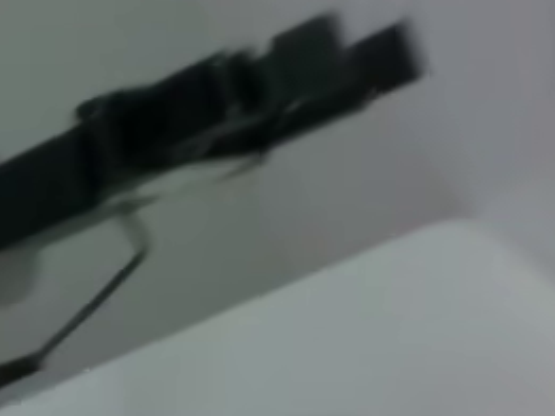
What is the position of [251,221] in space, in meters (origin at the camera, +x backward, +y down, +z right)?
(-1.042, 0.011, -0.020)

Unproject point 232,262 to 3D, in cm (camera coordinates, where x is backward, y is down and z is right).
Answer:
(-105.0, 4.4, -3.6)

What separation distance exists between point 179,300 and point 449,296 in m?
0.395

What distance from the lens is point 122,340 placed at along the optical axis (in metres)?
1.046

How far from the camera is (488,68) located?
0.678 meters

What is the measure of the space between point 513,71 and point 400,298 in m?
0.135

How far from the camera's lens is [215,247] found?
104.1 cm

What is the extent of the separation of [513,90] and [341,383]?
171mm

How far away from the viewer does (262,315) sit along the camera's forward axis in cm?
73.1

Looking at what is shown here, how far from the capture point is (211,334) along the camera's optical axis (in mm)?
728

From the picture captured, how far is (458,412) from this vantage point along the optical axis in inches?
23.68

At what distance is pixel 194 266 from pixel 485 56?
1.388 ft

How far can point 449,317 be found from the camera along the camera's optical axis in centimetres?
67.5

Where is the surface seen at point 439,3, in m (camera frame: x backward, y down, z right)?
(-0.698, -0.109, 0.085)

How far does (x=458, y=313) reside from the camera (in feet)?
2.213

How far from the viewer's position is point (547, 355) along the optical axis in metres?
0.620
